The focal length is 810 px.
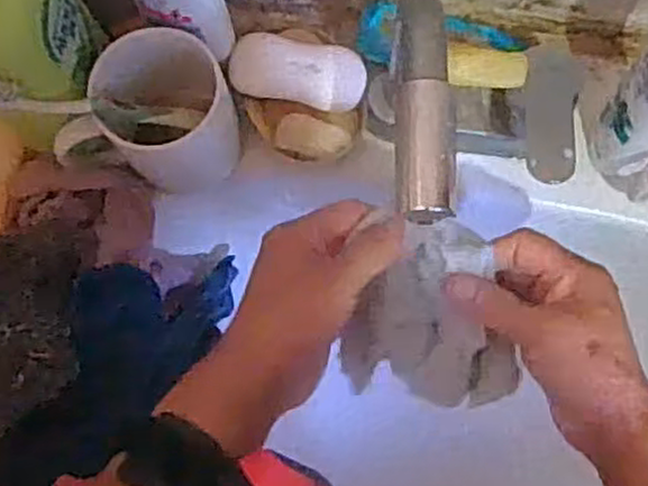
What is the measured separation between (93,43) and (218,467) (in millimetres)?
293

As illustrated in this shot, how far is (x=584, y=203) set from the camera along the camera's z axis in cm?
57.1

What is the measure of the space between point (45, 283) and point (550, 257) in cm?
31.1

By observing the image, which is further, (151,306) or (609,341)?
(151,306)

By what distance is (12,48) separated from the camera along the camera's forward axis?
454mm

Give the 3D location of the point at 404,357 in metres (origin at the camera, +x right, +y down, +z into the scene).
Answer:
(0.045, 0.064, 0.450)

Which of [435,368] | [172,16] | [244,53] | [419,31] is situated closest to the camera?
[419,31]

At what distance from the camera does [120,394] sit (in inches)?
21.22

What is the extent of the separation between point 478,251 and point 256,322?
0.129 m

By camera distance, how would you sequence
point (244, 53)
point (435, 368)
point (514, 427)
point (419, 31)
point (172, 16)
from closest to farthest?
point (419, 31), point (435, 368), point (172, 16), point (244, 53), point (514, 427)

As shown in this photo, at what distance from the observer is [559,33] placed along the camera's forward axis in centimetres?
58.2

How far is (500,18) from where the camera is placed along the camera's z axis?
22.94 inches

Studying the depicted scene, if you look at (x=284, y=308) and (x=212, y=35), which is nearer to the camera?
(x=284, y=308)

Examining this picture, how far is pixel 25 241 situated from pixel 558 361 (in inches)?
13.19

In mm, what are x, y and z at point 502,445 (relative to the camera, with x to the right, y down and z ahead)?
(139, 157, 631)

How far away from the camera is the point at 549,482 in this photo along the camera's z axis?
2.000 ft

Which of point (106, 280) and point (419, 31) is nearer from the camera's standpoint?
point (419, 31)

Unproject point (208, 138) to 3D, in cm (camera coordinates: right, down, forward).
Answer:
(-7.9, -7.2, 55.8)

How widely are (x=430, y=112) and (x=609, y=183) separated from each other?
0.243m

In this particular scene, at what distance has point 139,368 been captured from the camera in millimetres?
552

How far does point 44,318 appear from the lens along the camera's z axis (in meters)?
0.515

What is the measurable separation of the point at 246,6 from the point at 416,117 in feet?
0.871

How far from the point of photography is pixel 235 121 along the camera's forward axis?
561mm
